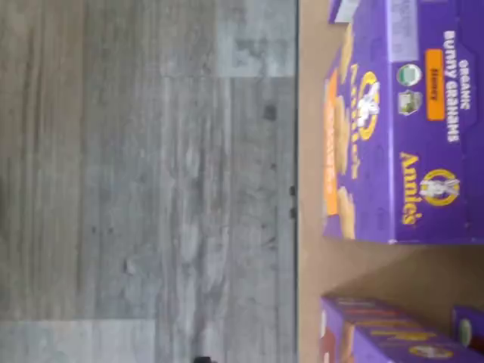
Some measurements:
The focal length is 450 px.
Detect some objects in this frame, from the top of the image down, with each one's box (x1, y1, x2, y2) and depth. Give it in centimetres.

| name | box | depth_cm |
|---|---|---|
| purple cracker box | [323, 0, 484, 244] | 20.4 |
| purple cracker box | [320, 297, 484, 363] | 26.5 |

